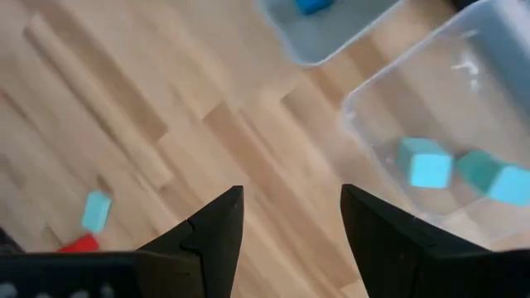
[request] Suppose a person claims the teal block located at (98, 199) is closer to the lens than the teal cube located at (424, 158). Is that person wrong or right?
[reply] Wrong.
[request] Suppose a hand passes sideways just in front of the lens, blocking the teal cube located at (424, 158) earlier than the teal block located at (98, 199). From which side, left or right, did it enter?
[reply] Right.
[request] Which side of the teal cube located at (424, 158), right or left, should a spoon go if it must sit between the teal cube located at (424, 158) and the teal block located at (98, 199) in the picture?
[reply] Left.
